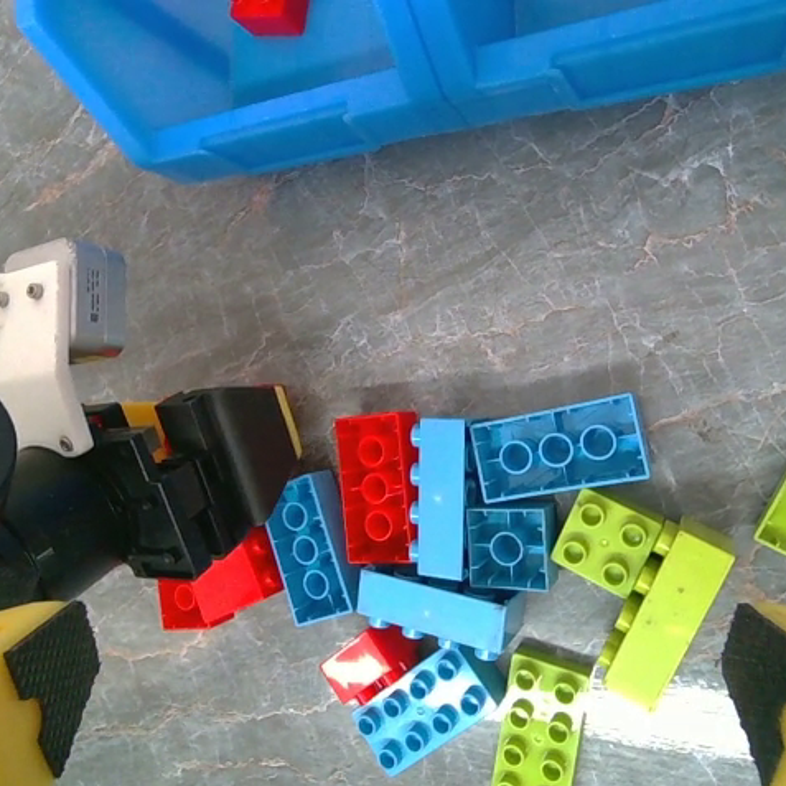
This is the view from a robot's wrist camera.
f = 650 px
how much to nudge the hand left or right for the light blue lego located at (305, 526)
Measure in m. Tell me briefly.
Roughly 0.046 m to the left.
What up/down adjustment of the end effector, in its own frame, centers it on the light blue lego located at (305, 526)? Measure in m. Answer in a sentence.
Move 0.110 m down.
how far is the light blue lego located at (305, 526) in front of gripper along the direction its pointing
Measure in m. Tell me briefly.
Around 0.166 m forward.
